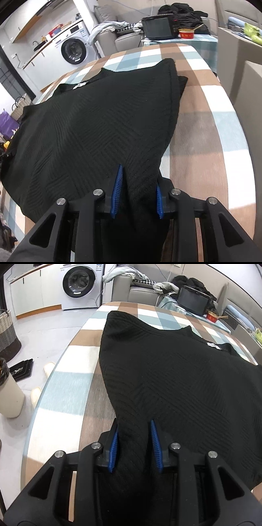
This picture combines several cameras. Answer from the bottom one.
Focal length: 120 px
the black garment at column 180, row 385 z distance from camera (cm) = 18.1
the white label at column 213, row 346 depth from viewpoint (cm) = 30.4
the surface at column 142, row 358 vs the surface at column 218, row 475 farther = surface at column 142, row 358
